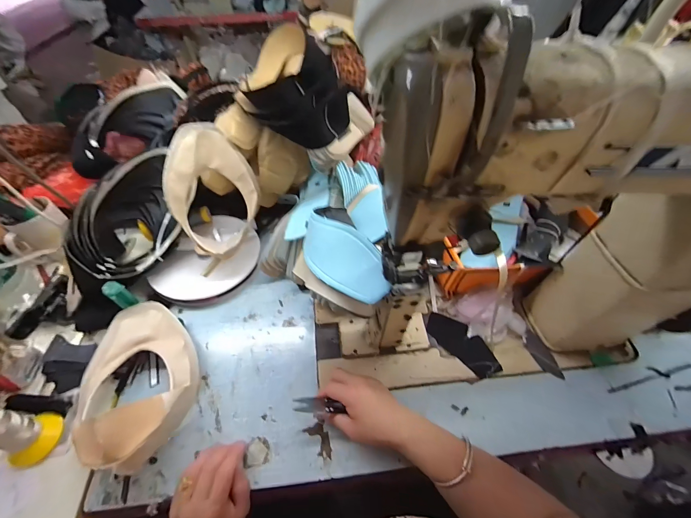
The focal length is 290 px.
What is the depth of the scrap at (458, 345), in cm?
49.2
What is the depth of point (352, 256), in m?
0.369
